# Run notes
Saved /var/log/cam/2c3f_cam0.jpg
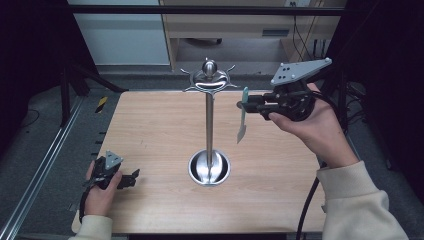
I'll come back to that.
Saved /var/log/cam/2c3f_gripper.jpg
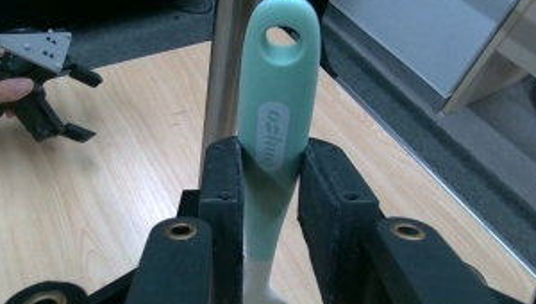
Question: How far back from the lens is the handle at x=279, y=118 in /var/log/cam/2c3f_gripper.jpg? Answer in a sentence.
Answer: Relative to the camera, the handle at x=279, y=118 in /var/log/cam/2c3f_gripper.jpg sits at a depth of 0.094m.

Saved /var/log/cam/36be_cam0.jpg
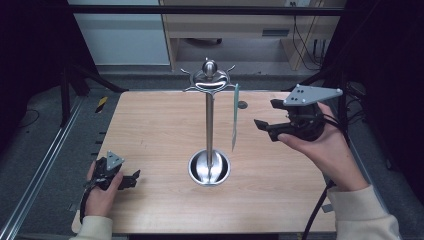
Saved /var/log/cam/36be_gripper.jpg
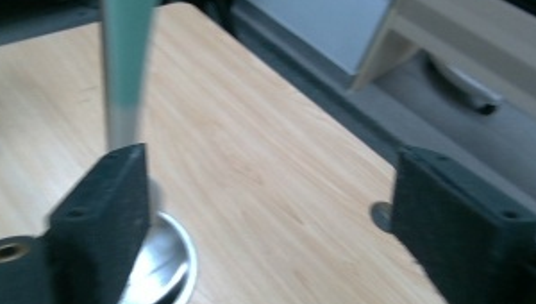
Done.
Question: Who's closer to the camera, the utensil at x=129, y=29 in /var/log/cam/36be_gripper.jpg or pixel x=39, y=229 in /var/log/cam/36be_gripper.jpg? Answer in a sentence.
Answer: Of pixel x=39, y=229 in /var/log/cam/36be_gripper.jpg and the utensil at x=129, y=29 in /var/log/cam/36be_gripper.jpg, the one nearer the lens is the utensil at x=129, y=29 in /var/log/cam/36be_gripper.jpg.

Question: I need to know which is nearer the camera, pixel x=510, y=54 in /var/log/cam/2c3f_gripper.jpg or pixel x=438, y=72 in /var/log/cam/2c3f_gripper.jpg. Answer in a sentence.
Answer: Of pixel x=510, y=54 in /var/log/cam/2c3f_gripper.jpg and pixel x=438, y=72 in /var/log/cam/2c3f_gripper.jpg, the shallower in depth is pixel x=510, y=54 in /var/log/cam/2c3f_gripper.jpg.

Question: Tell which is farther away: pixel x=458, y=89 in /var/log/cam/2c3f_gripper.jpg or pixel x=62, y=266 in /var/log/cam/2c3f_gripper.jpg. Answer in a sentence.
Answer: Of pixel x=458, y=89 in /var/log/cam/2c3f_gripper.jpg and pixel x=62, y=266 in /var/log/cam/2c3f_gripper.jpg, the one sitting further away is pixel x=458, y=89 in /var/log/cam/2c3f_gripper.jpg.

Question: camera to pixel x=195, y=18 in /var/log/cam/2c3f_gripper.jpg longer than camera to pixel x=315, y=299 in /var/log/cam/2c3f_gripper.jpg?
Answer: yes

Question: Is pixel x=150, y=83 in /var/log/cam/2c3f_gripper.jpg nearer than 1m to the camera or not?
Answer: yes

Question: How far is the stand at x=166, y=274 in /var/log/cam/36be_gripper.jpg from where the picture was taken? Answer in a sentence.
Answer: The distance between the lens and the stand at x=166, y=274 in /var/log/cam/36be_gripper.jpg is 0.392m.

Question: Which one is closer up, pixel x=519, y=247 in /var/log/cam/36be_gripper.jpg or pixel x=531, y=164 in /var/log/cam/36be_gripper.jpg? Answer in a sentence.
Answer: Of pixel x=519, y=247 in /var/log/cam/36be_gripper.jpg and pixel x=531, y=164 in /var/log/cam/36be_gripper.jpg, the one in front from the camera's view is pixel x=519, y=247 in /var/log/cam/36be_gripper.jpg.

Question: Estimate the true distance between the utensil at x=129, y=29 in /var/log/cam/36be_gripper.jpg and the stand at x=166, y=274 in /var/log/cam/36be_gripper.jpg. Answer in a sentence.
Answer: The distance separating the utensil at x=129, y=29 in /var/log/cam/36be_gripper.jpg and the stand at x=166, y=274 in /var/log/cam/36be_gripper.jpg is roughly 0.283m.

